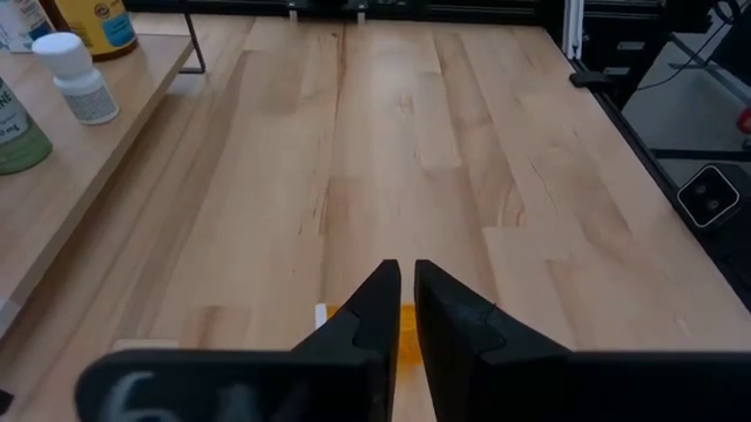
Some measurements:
Q: Does the white bottle at pixel <59, 48> measure wider than 1.3cm?
A: Yes
Q: If someone slid the green-capped bottle at pixel <25, 142> over to the white bottle at pixel <59, 48>, would it travel up or down in the frame?
A: Up
Q: To place the white bottle at pixel <59, 48> at the horizontal centre of the image, should we move it left or right?
A: Right
